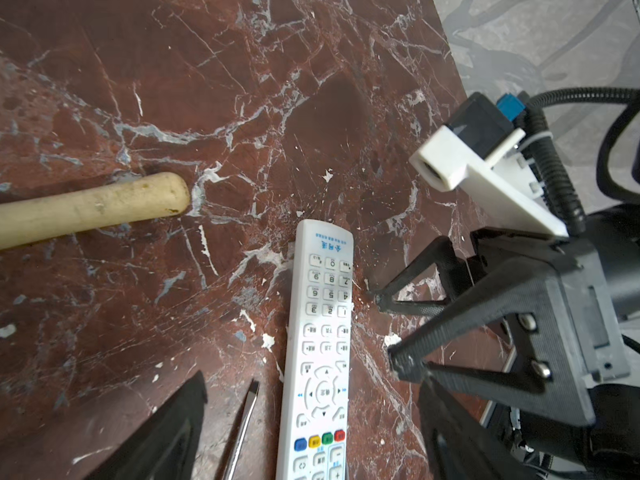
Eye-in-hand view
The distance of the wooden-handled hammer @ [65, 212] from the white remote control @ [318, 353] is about 157 millimeters.
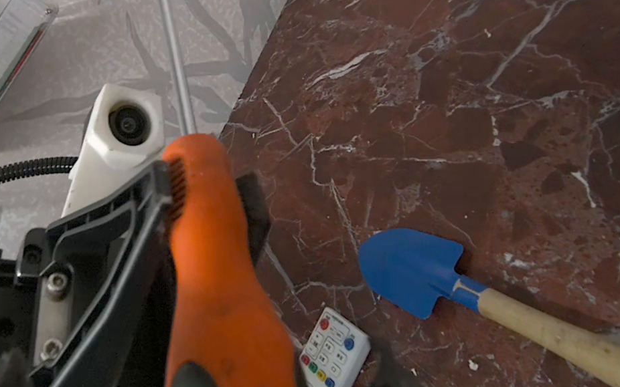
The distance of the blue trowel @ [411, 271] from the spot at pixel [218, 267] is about 318 millimeters.
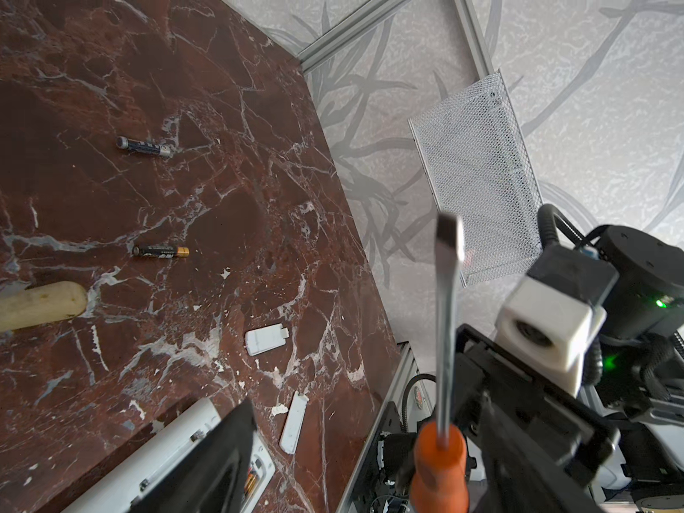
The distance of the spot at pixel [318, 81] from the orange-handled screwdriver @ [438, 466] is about 813 millimeters.
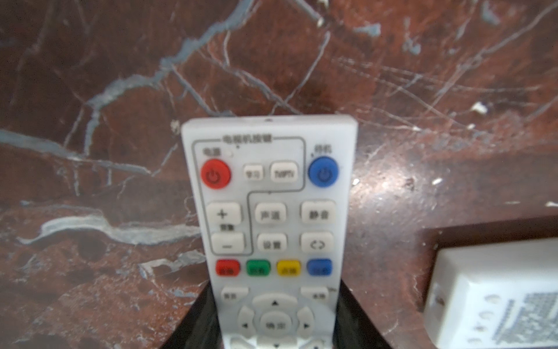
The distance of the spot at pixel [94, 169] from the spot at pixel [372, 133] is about 105 millimeters.
